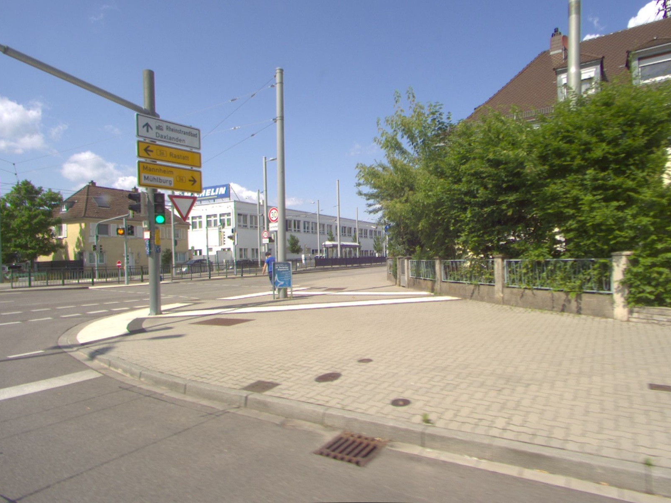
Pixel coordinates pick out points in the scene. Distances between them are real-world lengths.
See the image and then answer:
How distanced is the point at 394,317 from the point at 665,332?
4.94m

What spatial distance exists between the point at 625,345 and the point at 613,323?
1.78 metres

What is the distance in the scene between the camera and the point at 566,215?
322 inches

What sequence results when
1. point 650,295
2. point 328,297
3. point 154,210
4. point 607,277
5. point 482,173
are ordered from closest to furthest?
point 650,295
point 607,277
point 482,173
point 328,297
point 154,210

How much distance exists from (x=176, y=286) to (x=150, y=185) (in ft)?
36.7

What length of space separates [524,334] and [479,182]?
4509 mm

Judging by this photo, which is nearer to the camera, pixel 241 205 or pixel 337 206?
pixel 337 206

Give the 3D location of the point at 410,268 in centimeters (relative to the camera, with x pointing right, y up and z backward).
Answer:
(302, -67, -1626)

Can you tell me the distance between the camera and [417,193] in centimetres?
1359

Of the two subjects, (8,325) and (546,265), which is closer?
(546,265)

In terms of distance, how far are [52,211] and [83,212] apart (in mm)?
3863

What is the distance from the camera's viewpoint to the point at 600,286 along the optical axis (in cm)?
802

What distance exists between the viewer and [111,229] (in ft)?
152

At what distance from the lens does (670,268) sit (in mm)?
7015

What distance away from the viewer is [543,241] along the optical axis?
31.4 feet

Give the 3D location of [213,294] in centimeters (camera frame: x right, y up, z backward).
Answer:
(-508, -174, -1750)

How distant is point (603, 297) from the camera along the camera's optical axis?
7739 mm

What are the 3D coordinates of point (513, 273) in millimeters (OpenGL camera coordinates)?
(4518, -532, -10164)

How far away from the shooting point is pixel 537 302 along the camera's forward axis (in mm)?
9218

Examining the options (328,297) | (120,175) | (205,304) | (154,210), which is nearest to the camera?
(120,175)

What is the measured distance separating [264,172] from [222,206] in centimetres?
3458

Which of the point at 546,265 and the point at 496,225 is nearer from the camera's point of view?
the point at 546,265

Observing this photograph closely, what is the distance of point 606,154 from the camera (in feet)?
24.2
